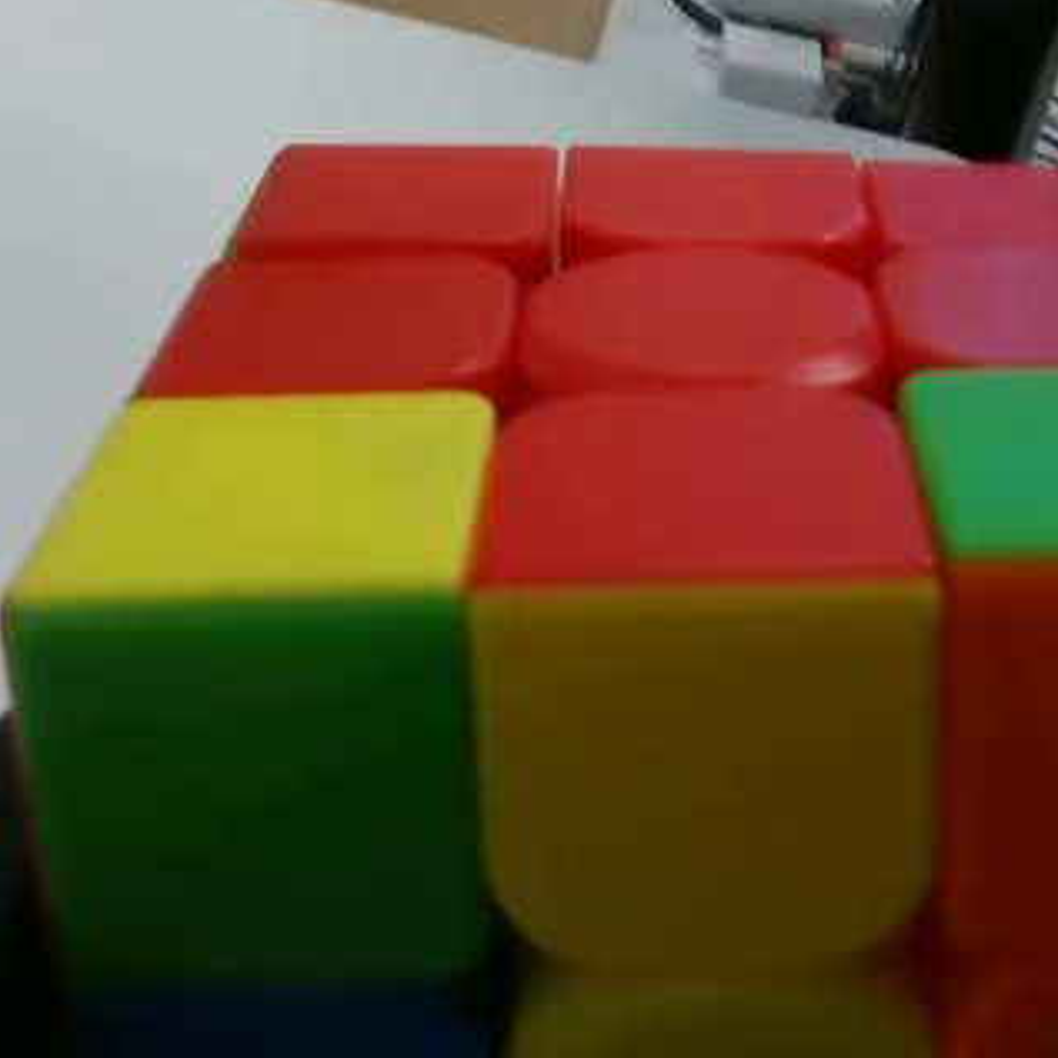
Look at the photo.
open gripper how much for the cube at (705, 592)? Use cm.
1.8 centimetres.
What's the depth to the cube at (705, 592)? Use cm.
7.7 centimetres.
